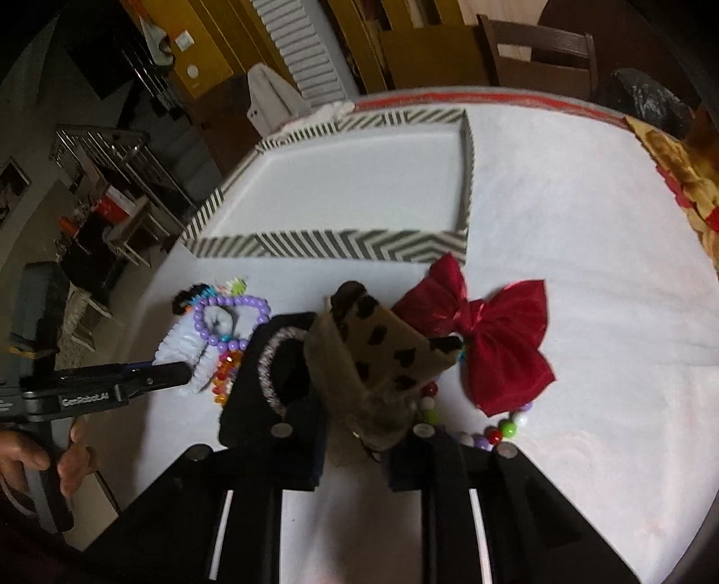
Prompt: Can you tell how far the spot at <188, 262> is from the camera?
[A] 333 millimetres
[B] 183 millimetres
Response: A

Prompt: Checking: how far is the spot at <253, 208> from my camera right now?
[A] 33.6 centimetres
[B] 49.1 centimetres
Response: A

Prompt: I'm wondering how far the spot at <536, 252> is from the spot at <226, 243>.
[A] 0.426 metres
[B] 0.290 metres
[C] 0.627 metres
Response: B

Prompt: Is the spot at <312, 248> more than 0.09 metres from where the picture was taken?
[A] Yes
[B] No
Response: A

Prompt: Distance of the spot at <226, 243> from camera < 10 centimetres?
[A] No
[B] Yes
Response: A

